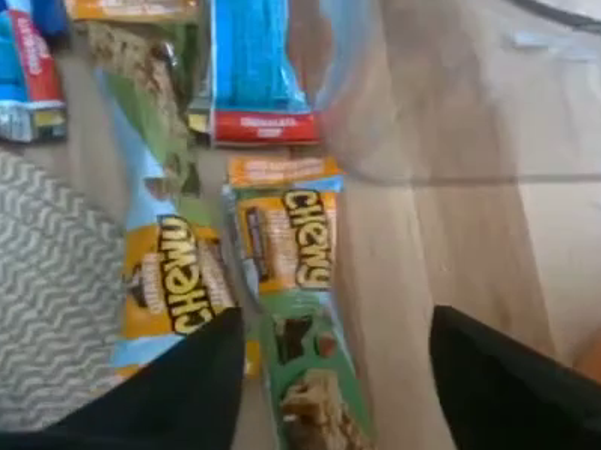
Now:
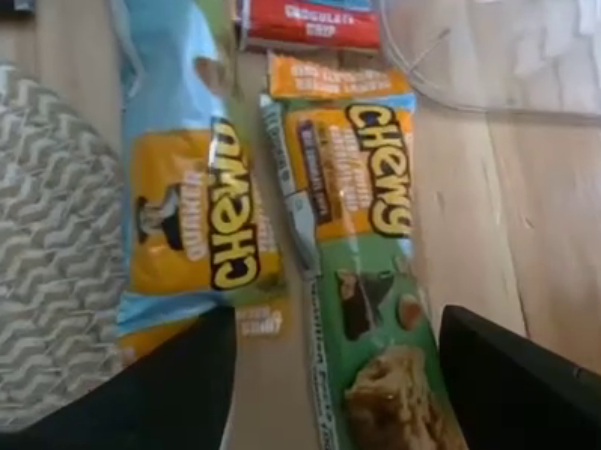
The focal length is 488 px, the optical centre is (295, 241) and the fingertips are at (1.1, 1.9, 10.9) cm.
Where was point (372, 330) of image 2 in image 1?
[297, 358]
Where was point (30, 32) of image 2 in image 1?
[66, 149]
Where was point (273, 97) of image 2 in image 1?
[231, 187]
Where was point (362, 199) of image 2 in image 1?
[290, 263]
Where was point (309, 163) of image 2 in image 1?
[253, 238]
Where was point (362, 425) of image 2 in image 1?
[291, 426]
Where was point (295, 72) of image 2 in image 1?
[249, 167]
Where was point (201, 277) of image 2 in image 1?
[164, 326]
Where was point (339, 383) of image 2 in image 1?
[276, 395]
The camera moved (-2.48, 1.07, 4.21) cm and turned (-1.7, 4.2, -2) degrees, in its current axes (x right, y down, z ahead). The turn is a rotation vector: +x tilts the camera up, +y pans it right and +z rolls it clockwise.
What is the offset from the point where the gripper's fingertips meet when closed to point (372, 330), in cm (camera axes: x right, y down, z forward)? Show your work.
Same point in image 1: (297, 358)
Lens distortion: small
Corrected for the turn = (297, 358) rotated by (1.7, -4.2, 2) degrees = (257, 342)
Shift in x = 257 - 372 = -115 px
Pixels from centre = 257 - 295 = -38 px
Depth = (focal length * move right - pixels from centre * move ahead) / shift = (488 * (-2.48) - (-38) * 4.21) / (-115) = (-1210.24 - (-159.98)) / (-115) = -1050.26 / (-115) = 9.1 cm
Right of the camera = (x - centre x) * depth / focal length = (372 - 295) * 9.1 / 488 = 1.4 cm
Down from the camera = (y - centre y) * depth / focal length = (330 - 241) * 9.1 / 488 = 1.7 cm
From the fingertips = (right, down, depth) - fingertips = (1.4, 1.7, 9.1) - (1.1, 1.9, 10.9) = (0.3, -0.2, -1.8) cm
If I closed now, would that point be between the fingertips? yes
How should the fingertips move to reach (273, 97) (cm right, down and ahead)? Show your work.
Same point in image 1: (231, 187)
Lens distortion: small
Corrected for the turn = (231, 187) rotated by (1.7, -4.2, 2) degrees = (196, 169)
Shift in x = 196 - 273 = -77 px
Pixels from centre = 196 - 295 = -99 px
Depth = (focal length * move right - pixels from centre * move ahead) / shift = (488 * (-2.48) - (-99) * 4.21) / (-77) = (-1210.24 - (-416.79)) / (-77) = -793.45 / (-77) = 10.3 cm
Right of the camera = (x - centre x) * depth / focal length = (273 - 295) * 10.3 / 488 = -0.5 cm
Down from the camera = (y - centre y) * depth / focal length = (97 - 241) * 10.3 / 488 = -3.0 cm
From the fingertips = (right, down, depth) - fingertips = (-0.5, -3.0, 10.3) - (1.1, 1.9, 10.9) = (-1.6, -4.9, -0.6) cm
If I closed now, would that point be between the fingertips? no
